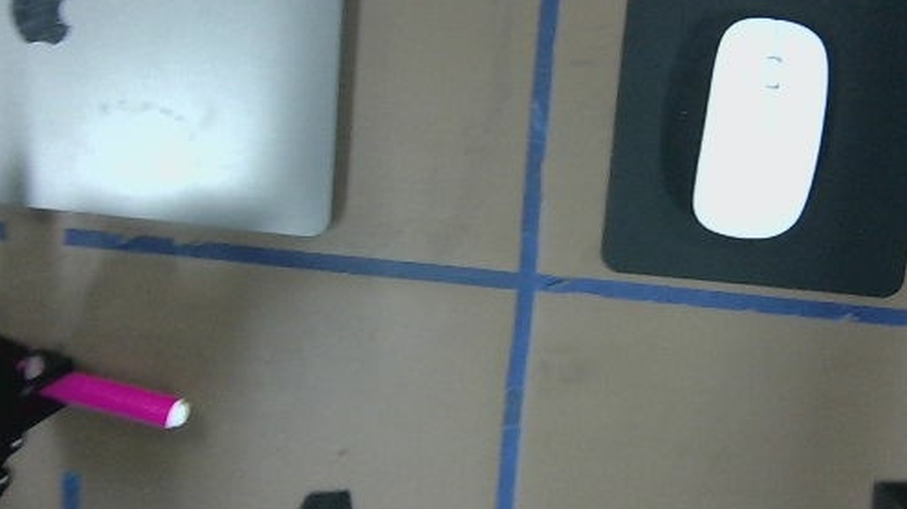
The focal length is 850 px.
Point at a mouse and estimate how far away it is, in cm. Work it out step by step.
Pixel: (770, 72)
Endpoints: (745, 239), (780, 18)
Apparent size = sqrt((780 - 745)**2 + (239 - 18)**2) = 224 px
Actual size ~ 11.3 cm
Distance = focal length * actual size / apparent size = 850 * 11.3 / 224 = 42.9 cm
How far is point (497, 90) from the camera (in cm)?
44.3
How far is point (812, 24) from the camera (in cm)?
43.7
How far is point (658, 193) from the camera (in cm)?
45.2
